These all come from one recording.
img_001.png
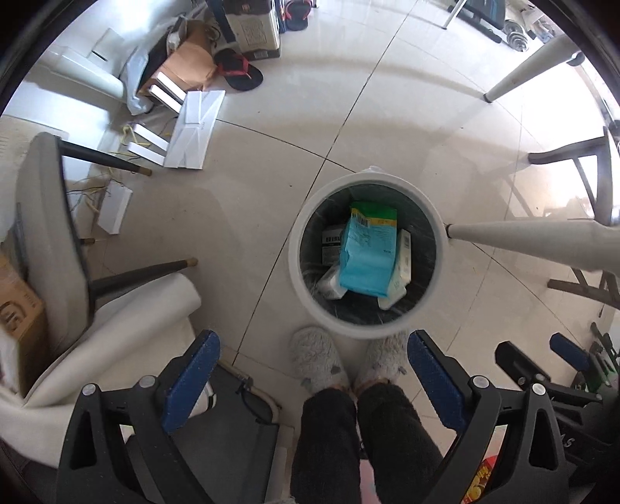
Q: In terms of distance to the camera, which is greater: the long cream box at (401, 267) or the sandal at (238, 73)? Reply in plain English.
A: Of the long cream box at (401, 267) and the sandal at (238, 73), the one with the larger depth is the sandal.
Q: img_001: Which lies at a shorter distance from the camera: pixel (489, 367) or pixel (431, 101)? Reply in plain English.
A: Out of pixel (489, 367) and pixel (431, 101), closest to the camera is pixel (431, 101).
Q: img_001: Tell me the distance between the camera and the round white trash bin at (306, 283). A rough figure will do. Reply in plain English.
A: The distance between the lens and the round white trash bin at (306, 283) is 36 cm.
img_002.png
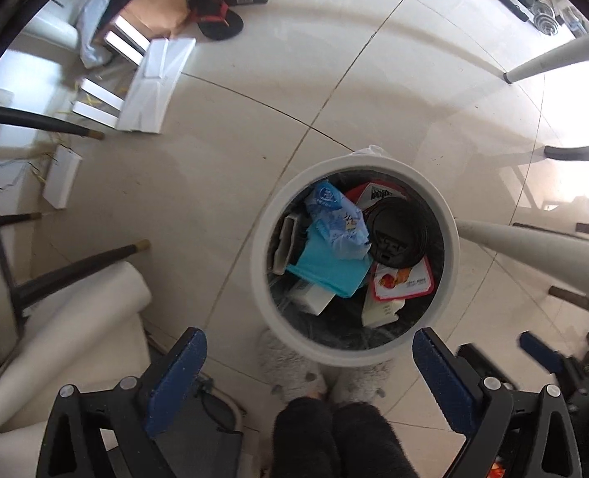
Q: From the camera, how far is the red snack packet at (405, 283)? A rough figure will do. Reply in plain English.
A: Measured from the camera, the red snack packet at (405, 283) is 29 cm away.
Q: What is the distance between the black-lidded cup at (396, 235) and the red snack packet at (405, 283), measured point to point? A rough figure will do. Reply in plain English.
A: In the real scene, the black-lidded cup at (396, 235) and the red snack packet at (405, 283) are separated by 6 cm, point to point.
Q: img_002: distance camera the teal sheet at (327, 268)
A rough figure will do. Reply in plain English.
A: The depth of the teal sheet at (327, 268) is 30 cm.
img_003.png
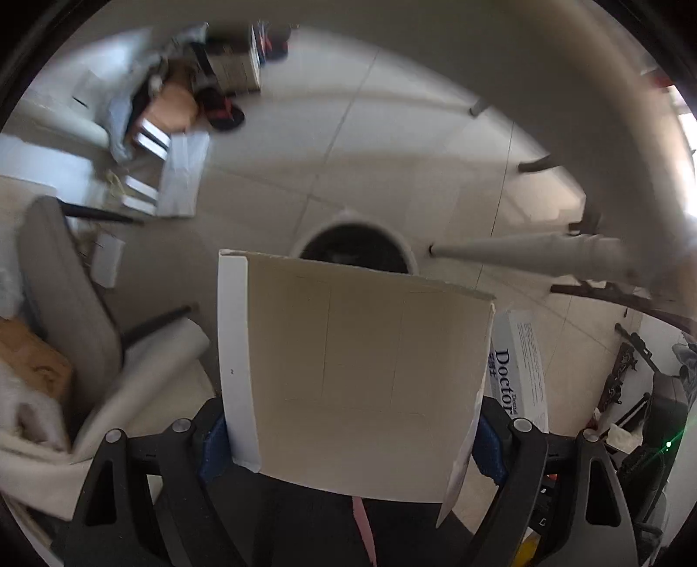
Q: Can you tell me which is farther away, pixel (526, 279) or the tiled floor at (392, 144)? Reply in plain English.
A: For pixel (526, 279) versus the tiled floor at (392, 144), the deeper object is pixel (526, 279).
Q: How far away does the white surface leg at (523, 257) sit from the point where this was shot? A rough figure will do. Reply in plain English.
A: The white surface leg at (523, 257) has a depth from the camera of 39 cm.
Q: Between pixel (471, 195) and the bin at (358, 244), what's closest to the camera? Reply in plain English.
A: Of pixel (471, 195) and the bin at (358, 244), the shallower in depth is the bin at (358, 244).
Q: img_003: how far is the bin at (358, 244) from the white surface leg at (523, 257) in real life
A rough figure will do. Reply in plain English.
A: The white surface leg at (523, 257) and the bin at (358, 244) sit about 36 cm from each other.
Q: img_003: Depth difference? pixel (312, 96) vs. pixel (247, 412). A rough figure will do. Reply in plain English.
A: With pixel (247, 412) set to zero depth, pixel (312, 96) sits at 57 cm.
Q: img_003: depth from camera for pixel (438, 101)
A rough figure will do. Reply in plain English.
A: Pixel (438, 101) sits 71 cm from the camera.
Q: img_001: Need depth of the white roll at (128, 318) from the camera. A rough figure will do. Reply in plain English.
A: The white roll at (128, 318) lies at roughly 33 cm from the camera.
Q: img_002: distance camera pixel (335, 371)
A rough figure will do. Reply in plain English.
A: The camera is separated from pixel (335, 371) by 56 cm.
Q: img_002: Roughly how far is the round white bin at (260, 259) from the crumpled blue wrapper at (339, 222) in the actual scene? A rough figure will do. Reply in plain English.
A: The actual distance between the round white bin at (260, 259) and the crumpled blue wrapper at (339, 222) is close to 9 cm.
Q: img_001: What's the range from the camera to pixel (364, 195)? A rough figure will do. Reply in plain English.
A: The camera is separated from pixel (364, 195) by 38 cm.
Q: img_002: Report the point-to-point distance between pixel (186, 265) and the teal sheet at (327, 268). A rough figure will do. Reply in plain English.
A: Measured point to point, pixel (186, 265) and the teal sheet at (327, 268) are 37 cm apart.
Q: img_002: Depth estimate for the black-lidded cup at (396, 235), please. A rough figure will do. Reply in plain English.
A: Relative to the camera, the black-lidded cup at (396, 235) sits at a depth of 30 cm.
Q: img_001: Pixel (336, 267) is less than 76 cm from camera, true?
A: yes
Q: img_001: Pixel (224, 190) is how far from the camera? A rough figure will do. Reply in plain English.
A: The camera is separated from pixel (224, 190) by 58 cm.
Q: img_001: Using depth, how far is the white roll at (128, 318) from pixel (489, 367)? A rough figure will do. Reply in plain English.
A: Pixel (489, 367) lies at a distance from the white roll at (128, 318) of about 109 cm.
